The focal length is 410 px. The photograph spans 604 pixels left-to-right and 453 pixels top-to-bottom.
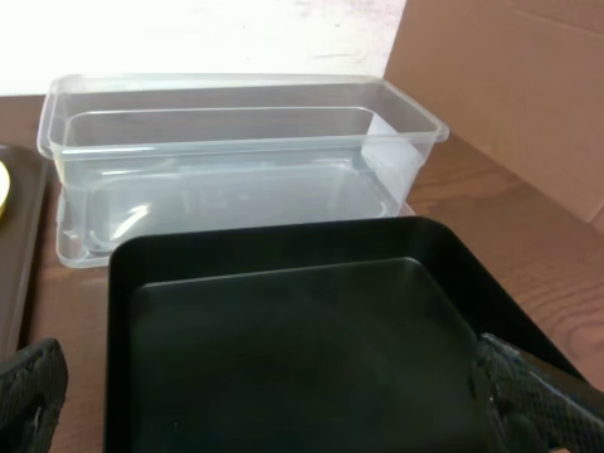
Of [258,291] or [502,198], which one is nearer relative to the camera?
[258,291]

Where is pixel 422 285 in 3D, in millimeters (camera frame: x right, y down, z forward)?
(99, 49, 354)

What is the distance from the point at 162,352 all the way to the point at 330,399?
11.1cm

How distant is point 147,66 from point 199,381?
46.1 cm

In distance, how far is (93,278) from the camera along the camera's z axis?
291 millimetres

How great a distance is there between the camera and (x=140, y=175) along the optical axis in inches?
10.64

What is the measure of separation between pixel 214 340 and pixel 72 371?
90mm

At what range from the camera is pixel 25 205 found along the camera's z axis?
1.095 ft

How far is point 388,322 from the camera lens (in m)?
0.315

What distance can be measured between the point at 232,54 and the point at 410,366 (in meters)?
0.494

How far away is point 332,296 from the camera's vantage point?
1.068 feet

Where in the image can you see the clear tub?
(237, 139)

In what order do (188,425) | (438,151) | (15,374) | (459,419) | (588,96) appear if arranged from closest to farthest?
(15,374) < (188,425) < (459,419) < (588,96) < (438,151)

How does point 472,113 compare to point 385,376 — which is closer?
point 385,376

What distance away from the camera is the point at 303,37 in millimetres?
624

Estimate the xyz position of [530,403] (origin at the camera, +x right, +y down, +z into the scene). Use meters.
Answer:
(0.040, 0.031, 0.076)

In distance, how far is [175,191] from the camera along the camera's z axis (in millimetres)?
292

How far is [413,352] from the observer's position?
298mm
